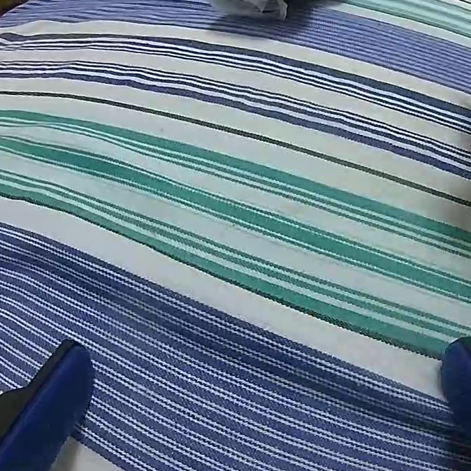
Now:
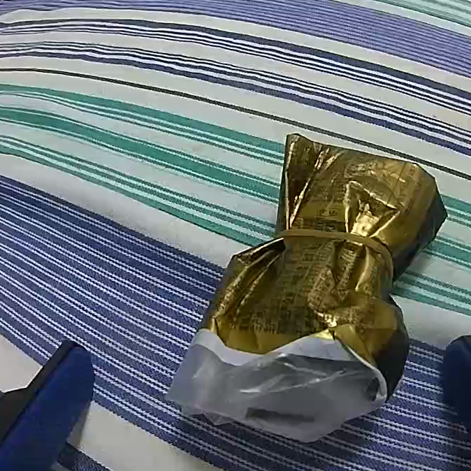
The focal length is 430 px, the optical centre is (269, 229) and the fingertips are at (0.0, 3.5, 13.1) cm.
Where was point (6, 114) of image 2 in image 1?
[39, 152]
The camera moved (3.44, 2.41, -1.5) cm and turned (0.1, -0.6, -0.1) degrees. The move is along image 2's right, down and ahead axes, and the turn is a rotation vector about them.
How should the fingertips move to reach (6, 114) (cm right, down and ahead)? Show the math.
In image 1: (39, 152)
Lens distortion: too large to triangulate
Depth: about 18.1 cm
Right of the camera: about -13.2 cm
Down from the camera: about -5.8 cm
Offset = (right, down, depth) - fingertips = (-13.2, -5.8, 18.1) - (0.0, 3.5, 13.1) = (-13.2, -9.3, 5.0) cm
Between the fingers? no
